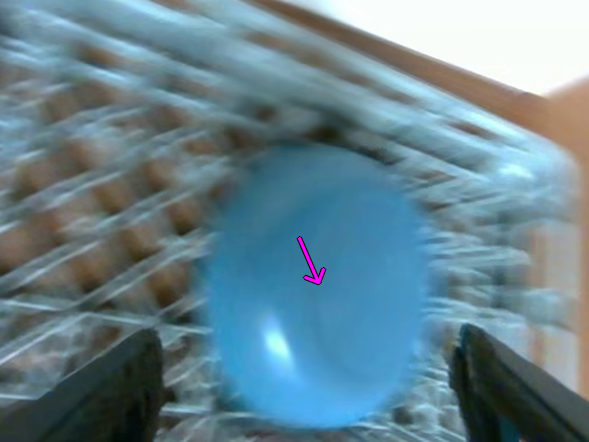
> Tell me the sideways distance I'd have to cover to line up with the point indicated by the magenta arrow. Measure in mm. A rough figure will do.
10 mm right
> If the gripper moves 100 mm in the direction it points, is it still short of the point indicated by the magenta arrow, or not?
yep
